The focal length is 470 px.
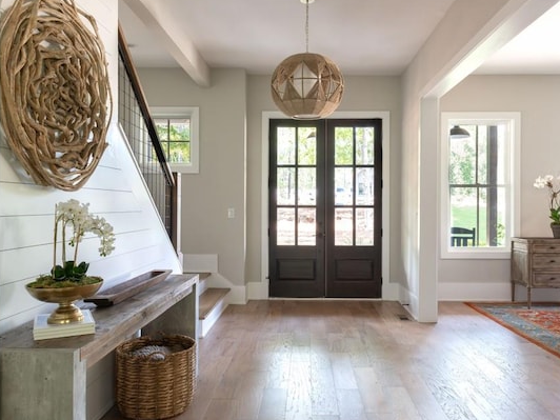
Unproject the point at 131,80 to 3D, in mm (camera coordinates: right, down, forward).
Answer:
(-995, -867, 3215)

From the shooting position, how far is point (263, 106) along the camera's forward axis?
592 cm

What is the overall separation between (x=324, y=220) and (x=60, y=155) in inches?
161

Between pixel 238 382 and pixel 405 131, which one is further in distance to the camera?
pixel 405 131

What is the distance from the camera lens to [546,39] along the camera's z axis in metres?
4.52

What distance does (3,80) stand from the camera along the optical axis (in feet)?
5.74

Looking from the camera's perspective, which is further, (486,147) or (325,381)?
(486,147)

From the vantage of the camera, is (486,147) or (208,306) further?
(486,147)

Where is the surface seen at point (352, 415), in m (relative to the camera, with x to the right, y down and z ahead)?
(0.41, 1.16, 2.66)

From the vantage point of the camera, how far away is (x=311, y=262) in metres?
5.94

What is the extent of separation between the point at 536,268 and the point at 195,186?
4074 millimetres

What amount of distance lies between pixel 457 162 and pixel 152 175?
147 inches

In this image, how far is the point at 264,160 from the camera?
5.90 meters

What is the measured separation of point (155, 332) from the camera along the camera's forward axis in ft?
10.6

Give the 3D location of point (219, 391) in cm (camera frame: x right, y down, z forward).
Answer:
(-38, 115, 303)

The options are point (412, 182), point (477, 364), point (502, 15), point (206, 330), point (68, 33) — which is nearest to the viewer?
point (68, 33)

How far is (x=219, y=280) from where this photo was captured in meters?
5.70

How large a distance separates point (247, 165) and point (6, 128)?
4.20m

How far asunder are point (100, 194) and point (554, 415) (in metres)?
2.82

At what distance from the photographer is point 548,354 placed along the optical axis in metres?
3.73

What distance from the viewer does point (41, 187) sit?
6.71 feet

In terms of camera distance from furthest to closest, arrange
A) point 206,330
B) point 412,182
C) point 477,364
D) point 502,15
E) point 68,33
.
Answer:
point 412,182 > point 206,330 > point 477,364 > point 502,15 > point 68,33

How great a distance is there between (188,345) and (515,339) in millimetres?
2944
